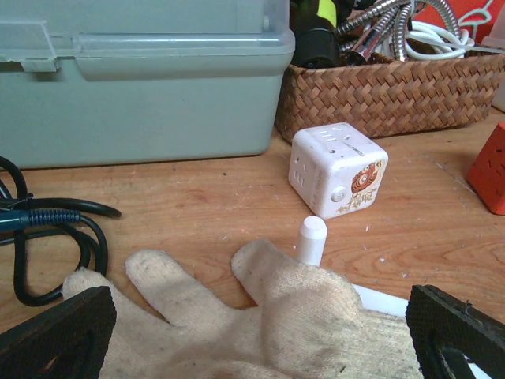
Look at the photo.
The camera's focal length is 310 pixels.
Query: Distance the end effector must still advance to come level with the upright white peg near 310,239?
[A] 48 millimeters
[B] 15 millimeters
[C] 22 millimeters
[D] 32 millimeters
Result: A
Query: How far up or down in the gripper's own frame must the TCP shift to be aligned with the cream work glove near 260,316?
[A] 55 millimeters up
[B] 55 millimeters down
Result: B
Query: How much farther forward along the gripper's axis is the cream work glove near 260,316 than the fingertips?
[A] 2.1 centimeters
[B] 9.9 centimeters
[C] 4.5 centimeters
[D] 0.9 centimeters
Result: C
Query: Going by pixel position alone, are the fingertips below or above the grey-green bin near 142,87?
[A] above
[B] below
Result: B
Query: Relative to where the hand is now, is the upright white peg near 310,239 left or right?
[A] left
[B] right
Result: B
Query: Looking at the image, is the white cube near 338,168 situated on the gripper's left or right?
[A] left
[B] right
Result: B
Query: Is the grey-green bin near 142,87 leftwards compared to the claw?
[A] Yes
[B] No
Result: A
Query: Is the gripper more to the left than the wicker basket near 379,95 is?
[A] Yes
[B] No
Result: A
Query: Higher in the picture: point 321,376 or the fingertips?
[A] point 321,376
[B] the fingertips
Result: B
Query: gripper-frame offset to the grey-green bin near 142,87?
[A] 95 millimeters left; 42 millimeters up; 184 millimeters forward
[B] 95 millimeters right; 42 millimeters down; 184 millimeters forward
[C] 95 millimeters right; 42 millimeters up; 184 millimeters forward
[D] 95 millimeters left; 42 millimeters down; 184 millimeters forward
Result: A
